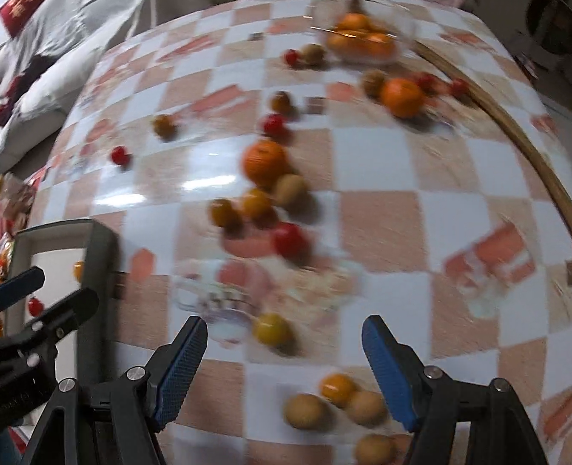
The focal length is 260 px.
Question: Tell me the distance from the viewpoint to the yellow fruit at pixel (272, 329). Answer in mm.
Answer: It's roughly 156 mm from the lens.

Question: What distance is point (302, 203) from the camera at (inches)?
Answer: Point (302, 203) sits about 7.2 in away.

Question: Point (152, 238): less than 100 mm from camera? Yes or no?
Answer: No

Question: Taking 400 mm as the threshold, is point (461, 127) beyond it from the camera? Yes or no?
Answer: No

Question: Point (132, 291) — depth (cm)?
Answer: It's 19.9 cm away.

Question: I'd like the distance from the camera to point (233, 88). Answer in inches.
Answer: Roughly 10.0 in from the viewpoint.

